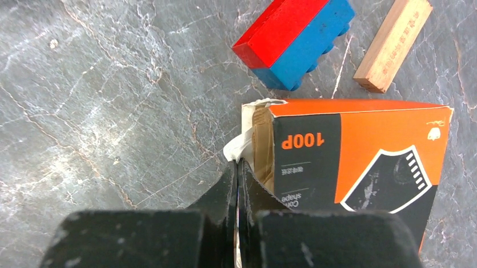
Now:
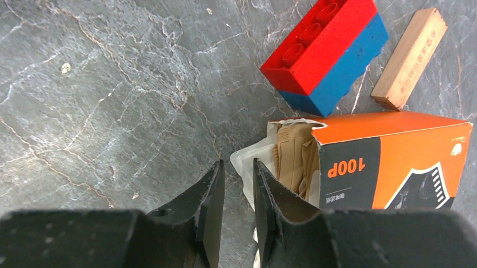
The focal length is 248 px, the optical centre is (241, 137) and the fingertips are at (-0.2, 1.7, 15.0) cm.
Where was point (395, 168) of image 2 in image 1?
[360, 147]
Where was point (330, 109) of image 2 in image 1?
[294, 83]
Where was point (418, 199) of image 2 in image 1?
[393, 183]
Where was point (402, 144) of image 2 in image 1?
[367, 123]
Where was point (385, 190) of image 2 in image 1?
[351, 168]
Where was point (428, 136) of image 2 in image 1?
[397, 117]
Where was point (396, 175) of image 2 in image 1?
[362, 154]
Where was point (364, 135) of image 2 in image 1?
[324, 111]
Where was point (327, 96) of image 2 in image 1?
[289, 70]
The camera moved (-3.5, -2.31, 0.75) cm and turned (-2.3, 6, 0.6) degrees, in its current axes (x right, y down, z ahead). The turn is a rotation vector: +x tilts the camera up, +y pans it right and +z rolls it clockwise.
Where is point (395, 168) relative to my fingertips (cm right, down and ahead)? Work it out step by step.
Match in image 1: (360, 147)
Lens distortion: small
Without the rotation = (360, 147) rotated by (2.3, -6, -0.6) degrees = (329, 136)
Disparity in x = 329 - 395 = -66 px
Pixels from centre = 329 - 241 = 88 px
Depth = (focal length · move right - pixels from centre · move ahead) / disparity = (248 · (-3.5) - 88 · 0.75) / (-66) = (-868 - 66) / (-66) = -934 / (-66) = 14.2 cm
Right of the camera ≈ 9.0 cm
Down from the camera ≈ 1.8 cm
From the fingertips = (right, down, depth) - fingertips = (9.0, 1.8, 14.2) - (-0.2, 1.7, 15.0) = (9.2, 0.1, -0.8) cm
Between the fingers? no
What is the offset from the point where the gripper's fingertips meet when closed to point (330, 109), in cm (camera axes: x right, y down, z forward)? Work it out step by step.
Match in image 1: (294, 83)
Lens distortion: small
Without the rotation = (294, 83) rotated by (2.3, -6, -0.6) degrees = (267, 73)
Disparity in x = 267 - 330 = -63 px
Pixels from centre = 267 - 241 = 26 px
Depth = (focal length · move right - pixels from centre · move ahead) / disparity = (248 · (-3.5) - 26 · 0.75) / (-63) = (-868 - 19.5) / (-63) = -887.5 / (-63) = 14.1 cm
Right of the camera = (x - centre x) · depth / focal length = (330 - 241) · 14.1 / 248 = 5.1 cm
Down from the camera = (y - centre y) · depth / focal length = (109 - 137) · 14.1 / 248 = -1.6 cm
From the fingertips = (right, down, depth) - fingertips = (5.1, -1.6, 14.1) - (-0.2, 1.7, 15.0) = (5.3, -3.3, -0.9) cm
Between the fingers? no
